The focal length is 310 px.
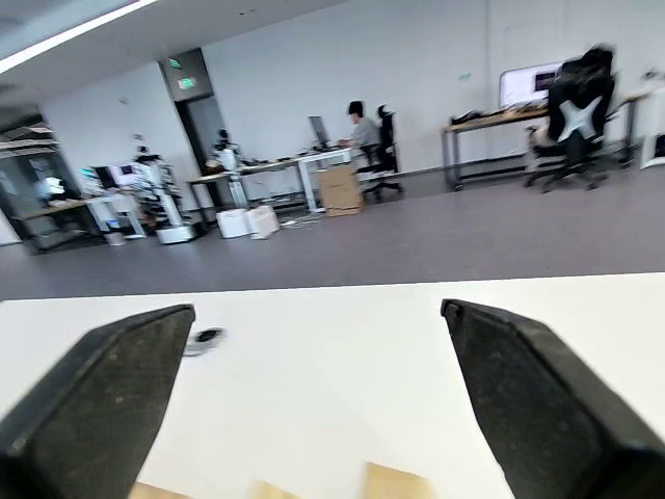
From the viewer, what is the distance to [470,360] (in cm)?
8.2

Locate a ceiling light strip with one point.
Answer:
[73, 30]

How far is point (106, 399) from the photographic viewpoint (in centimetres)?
6.0

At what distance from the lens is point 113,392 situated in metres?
0.06

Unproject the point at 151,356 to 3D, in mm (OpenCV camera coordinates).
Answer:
(-42, 19, 75)

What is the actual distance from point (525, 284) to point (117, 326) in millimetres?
372

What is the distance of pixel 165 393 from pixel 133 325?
0.02 metres

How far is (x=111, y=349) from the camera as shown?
62 mm

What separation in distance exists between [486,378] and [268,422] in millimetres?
209

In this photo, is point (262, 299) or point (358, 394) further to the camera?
point (262, 299)

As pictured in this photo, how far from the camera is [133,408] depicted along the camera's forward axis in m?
0.07

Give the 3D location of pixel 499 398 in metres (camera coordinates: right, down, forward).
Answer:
(0.038, 0.027, 0.070)

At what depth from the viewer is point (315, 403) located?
0.827ft

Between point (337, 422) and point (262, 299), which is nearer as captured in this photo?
point (337, 422)

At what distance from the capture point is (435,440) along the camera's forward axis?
0.20 metres

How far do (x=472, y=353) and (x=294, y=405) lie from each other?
20.2 cm

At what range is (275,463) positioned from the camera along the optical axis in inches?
8.37

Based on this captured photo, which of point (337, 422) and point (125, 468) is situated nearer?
point (125, 468)
